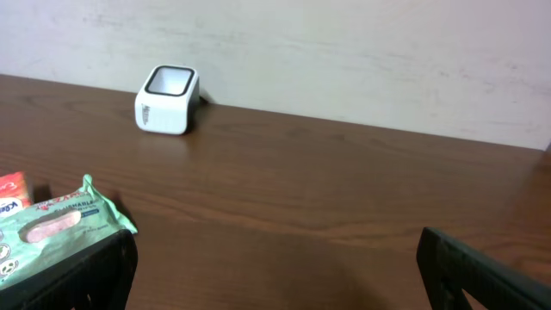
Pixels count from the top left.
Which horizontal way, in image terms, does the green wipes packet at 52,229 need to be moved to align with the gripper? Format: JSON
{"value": "right"}
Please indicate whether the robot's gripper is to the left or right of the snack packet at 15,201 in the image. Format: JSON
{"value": "right"}
